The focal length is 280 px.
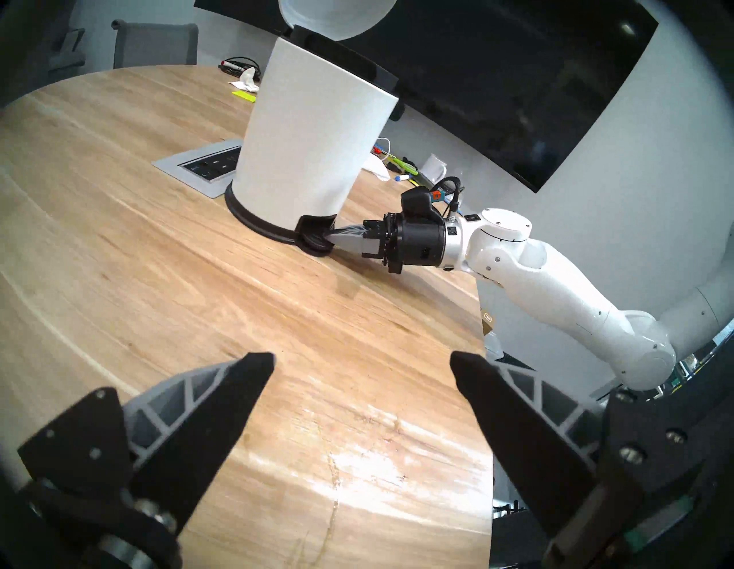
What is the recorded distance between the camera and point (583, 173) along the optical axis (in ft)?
3.524

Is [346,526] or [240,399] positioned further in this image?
[346,526]

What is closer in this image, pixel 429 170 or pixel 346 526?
pixel 346 526

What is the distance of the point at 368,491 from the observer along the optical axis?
0.719ft

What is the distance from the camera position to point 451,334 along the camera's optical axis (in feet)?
1.454

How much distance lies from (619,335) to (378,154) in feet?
3.060

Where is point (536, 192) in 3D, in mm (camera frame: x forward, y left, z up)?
(1061, -695, 367)

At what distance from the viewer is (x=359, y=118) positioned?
1.009 feet

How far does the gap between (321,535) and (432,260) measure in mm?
334

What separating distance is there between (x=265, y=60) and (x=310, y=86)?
3.910ft

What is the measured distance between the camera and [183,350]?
0.226 m

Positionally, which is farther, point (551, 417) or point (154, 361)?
point (154, 361)

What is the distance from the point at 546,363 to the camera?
5.747ft

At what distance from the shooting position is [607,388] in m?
1.783

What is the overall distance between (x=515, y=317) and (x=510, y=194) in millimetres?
756

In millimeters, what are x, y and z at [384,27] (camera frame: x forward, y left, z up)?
(850, -68, 897)

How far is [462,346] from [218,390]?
41.4cm

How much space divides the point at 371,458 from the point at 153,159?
1.660ft

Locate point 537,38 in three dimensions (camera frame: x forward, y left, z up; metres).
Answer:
(0.758, -0.594, 0.844)

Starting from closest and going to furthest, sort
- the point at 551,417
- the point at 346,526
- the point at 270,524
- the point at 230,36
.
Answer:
1. the point at 551,417
2. the point at 270,524
3. the point at 346,526
4. the point at 230,36

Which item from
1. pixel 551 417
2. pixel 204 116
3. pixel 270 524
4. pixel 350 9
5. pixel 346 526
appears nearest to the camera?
pixel 551 417

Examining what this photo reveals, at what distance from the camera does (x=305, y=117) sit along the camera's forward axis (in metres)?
0.297

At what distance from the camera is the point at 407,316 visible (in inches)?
16.53
